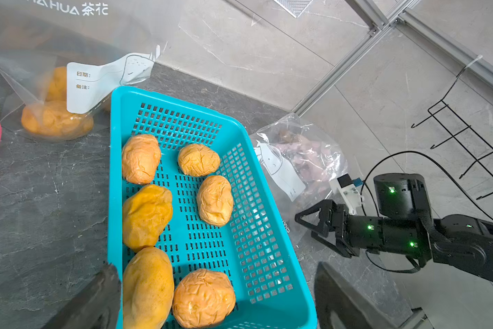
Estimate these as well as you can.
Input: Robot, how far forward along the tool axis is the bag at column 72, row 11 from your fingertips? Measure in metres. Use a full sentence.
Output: In the gripper's forward direction, the gap from the tips to the bag at column 72, row 11 measures 0.192 m.
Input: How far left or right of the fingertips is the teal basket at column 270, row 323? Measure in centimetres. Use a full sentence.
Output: The lateral move that lines the hand up with the teal basket at column 270, row 323 is 6.8 cm right.
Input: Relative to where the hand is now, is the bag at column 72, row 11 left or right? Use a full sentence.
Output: From the hand's current position, the bag at column 72, row 11 is to the left.
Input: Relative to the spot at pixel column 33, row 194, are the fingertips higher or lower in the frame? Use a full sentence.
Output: The fingertips are lower in the frame.
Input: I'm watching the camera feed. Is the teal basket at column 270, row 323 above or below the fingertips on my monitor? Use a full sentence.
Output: The teal basket at column 270, row 323 appears below the fingertips in the photo.
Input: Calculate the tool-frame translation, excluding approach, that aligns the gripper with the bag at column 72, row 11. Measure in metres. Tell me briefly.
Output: Shift 0.140 m left and 0.096 m up.
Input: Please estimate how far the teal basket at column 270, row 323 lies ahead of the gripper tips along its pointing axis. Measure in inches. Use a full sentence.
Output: The along-axis distance from the fingertips to the teal basket at column 270, row 323 works out to 4.3 in.
